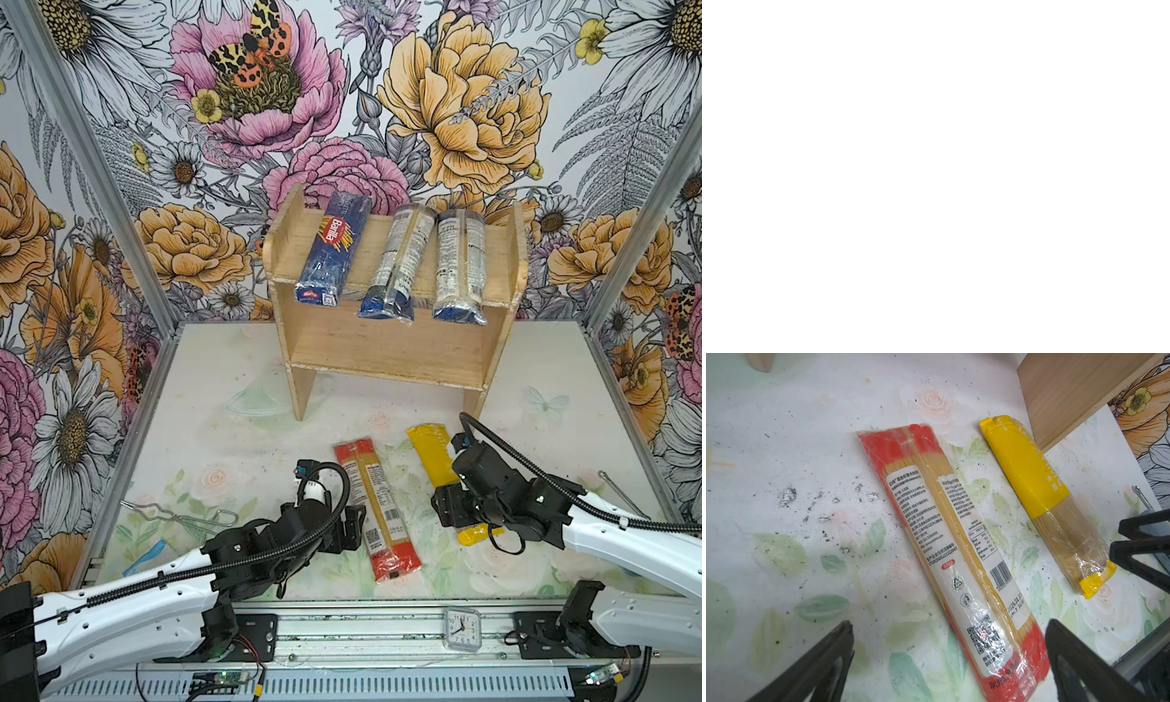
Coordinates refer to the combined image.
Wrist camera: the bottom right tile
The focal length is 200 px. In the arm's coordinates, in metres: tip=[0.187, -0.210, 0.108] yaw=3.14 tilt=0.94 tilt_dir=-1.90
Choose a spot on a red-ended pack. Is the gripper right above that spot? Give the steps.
Red-ended pack: at (951, 540)
Where the gripper would land: (905, 624)
Error right in the picture ≈ 0.030 m
Error up in the picture ≈ 0.068 m
Picture right, in the arm's axes = (cos(yaw), sin(yaw)) = (cos(3.14), sin(3.14)) = (-1.000, 0.002)
Picture up, in the arm's axes = (-sin(yaw), cos(yaw)) = (-0.002, -1.000)
Move = error right · picture right + error up · picture up = 0.030 · (-1.000, 0.002) + 0.068 · (-0.002, -1.000) = (-0.030, -0.068) m
New position = tip + move = (0.187, -0.210) + (-0.030, -0.068) = (0.157, -0.278) m
Length of the move = √((-0.030)² + (-0.068)²) = 0.074 m
Lined up (within 0.02 m)? 0.074 ≥ 0.02, so no
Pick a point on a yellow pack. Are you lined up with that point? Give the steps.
Yellow pack: at (1035, 480)
Where the gripper would land: (905, 624)
Error right in the picture ≈ 0.160 m
Error up in the picture ≈ 0.166 m
Picture right, in the arm's axes = (cos(yaw), sin(yaw)) = (cos(3.14), sin(3.14)) = (-1.000, 0.002)
Picture up, in the arm's axes = (-sin(yaw), cos(yaw)) = (-0.002, -1.000)
Move = error right · picture right + error up · picture up = 0.160 · (-1.000, 0.002) + 0.166 · (-0.002, -1.000) = (-0.160, -0.166) m
New position = tip + move = (0.187, -0.210) + (-0.160, -0.166) = (0.027, -0.376) m
Length of the move = √((-0.160)² + (-0.166)²) = 0.231 m
Lined up (within 0.02 m)? 0.231 ≥ 0.02, so no
